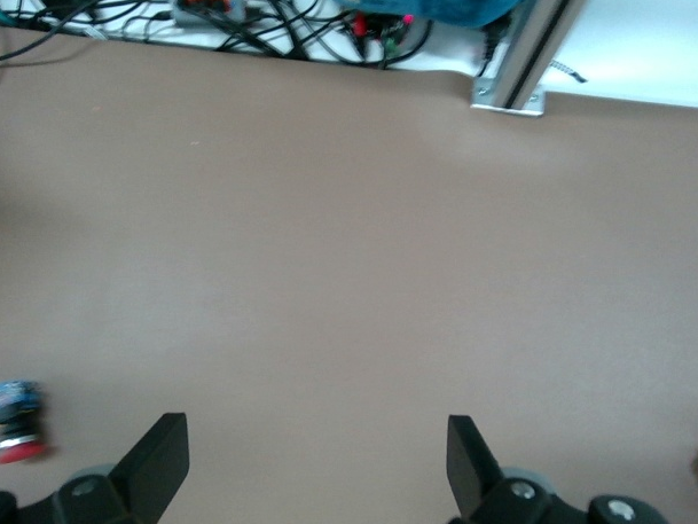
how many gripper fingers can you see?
There are two gripper fingers.
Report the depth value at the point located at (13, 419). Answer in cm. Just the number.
43.6
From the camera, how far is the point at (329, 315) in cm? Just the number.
47.3
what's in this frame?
A wrist-camera view of a mostly bare beige surface with two black gripper fingers at the bottom, a small blue, black and red object at the left edge, and cables and a metal post along the top.
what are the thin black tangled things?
cables
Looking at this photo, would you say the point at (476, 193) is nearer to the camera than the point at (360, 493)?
no
